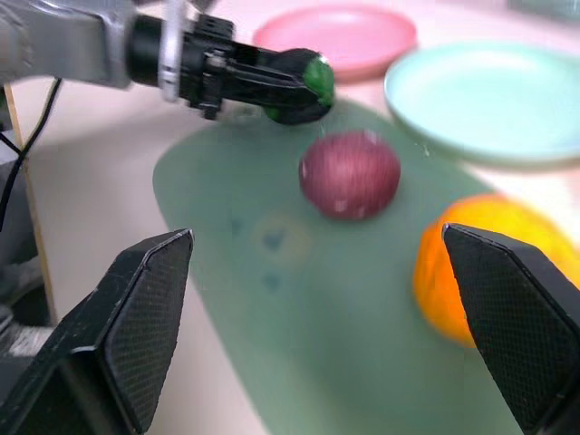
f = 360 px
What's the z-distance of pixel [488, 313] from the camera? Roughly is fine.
8 cm
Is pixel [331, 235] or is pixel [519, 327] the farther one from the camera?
pixel [331, 235]
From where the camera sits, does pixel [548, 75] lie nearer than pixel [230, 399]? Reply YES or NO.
NO
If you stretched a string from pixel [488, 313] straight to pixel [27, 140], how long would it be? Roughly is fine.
42 cm
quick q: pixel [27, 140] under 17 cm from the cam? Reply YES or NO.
NO
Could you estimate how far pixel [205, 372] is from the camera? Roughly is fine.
19 cm
